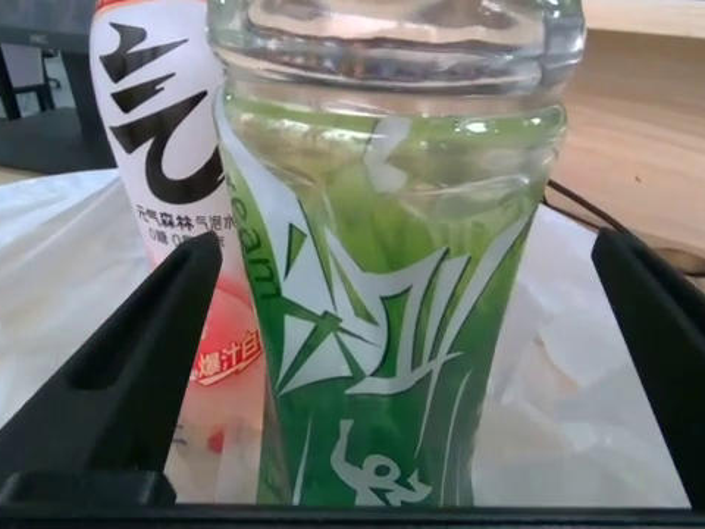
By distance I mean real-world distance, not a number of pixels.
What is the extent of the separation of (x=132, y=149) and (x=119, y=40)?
1.07 inches

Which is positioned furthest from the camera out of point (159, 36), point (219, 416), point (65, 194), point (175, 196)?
point (65, 194)

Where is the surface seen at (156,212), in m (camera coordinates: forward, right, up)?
(0.139, -0.056, 0.015)

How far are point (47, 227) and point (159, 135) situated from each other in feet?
0.380

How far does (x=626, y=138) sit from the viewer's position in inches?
14.30

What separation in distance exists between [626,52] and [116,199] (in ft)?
1.155

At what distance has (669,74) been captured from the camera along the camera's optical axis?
0.330 meters

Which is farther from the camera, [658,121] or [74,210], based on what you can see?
[658,121]

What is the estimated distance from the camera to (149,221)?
0.142 m

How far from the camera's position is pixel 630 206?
379mm

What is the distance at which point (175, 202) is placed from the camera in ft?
0.446

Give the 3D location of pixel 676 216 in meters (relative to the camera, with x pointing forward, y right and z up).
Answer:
(0.363, 0.256, 0.038)

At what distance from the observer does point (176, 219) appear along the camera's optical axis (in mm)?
139

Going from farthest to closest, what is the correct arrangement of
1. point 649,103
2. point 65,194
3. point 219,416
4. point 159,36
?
point 649,103
point 65,194
point 219,416
point 159,36

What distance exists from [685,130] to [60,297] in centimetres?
41.1

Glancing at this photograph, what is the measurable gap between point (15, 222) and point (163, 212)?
0.349ft

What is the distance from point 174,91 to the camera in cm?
12.0

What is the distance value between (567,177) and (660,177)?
0.069 m

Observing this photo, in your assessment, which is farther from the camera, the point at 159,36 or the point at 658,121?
the point at 658,121

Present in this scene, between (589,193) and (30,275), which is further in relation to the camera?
(589,193)

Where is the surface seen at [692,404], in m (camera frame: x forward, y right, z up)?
(0.081, 0.060, -0.025)

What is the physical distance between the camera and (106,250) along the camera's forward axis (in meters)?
0.226

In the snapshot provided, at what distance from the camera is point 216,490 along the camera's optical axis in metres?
0.173
